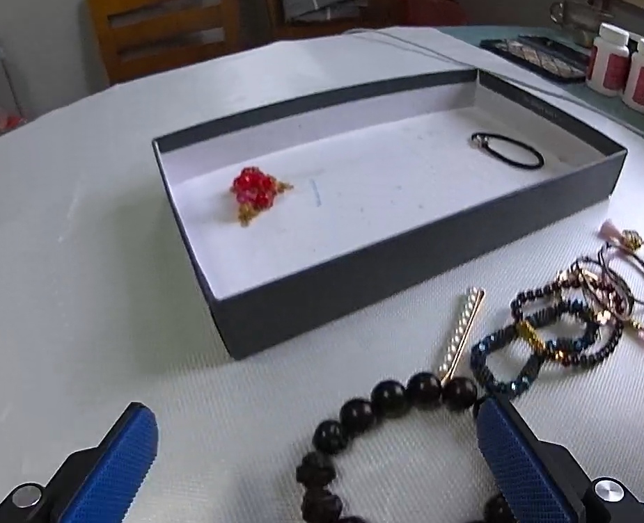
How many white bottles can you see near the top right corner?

Two bottles

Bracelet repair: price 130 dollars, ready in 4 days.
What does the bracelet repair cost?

130 dollars

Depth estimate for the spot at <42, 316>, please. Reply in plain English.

It's 212 mm away.

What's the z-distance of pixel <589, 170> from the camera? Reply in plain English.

Its depth is about 229 mm.

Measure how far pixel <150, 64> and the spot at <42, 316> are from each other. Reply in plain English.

Approximately 1072 mm.

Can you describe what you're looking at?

I see a shallow black-edged box with a white inside holding a red ornament and a black band, with beaded bracelets and a pearl-studded hair clip beside it on a white-covered table.

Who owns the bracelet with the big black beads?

I can't tell from the photo who owns that bracelet.

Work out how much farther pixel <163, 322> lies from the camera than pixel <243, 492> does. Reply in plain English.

The gap is 63 mm.

